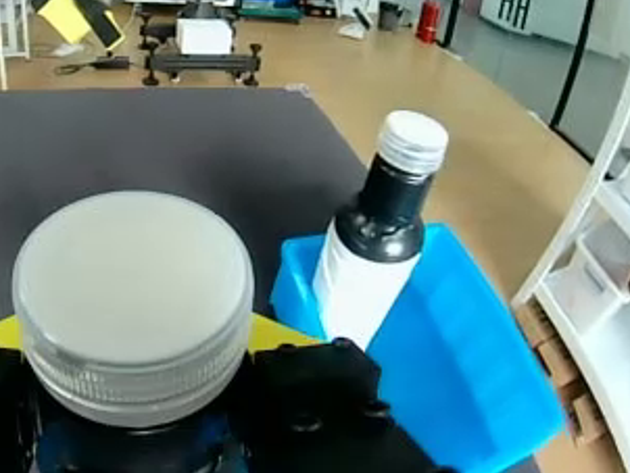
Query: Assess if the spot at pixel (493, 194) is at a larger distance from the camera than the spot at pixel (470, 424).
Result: yes
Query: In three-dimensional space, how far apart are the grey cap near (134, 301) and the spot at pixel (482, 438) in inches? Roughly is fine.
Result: ~14 inches
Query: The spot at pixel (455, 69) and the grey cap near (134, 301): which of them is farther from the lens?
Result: the spot at pixel (455, 69)
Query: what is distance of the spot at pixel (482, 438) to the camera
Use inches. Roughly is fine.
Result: ~13 inches
